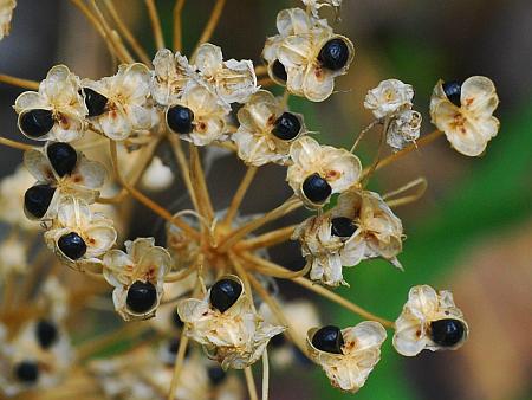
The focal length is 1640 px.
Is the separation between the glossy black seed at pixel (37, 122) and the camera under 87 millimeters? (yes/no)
No

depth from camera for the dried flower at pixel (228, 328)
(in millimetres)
156

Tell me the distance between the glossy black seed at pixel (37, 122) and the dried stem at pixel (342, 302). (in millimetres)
35

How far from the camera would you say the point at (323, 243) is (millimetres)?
156

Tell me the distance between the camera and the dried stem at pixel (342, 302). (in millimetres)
165

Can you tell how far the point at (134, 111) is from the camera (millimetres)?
160

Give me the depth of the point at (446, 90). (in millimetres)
163

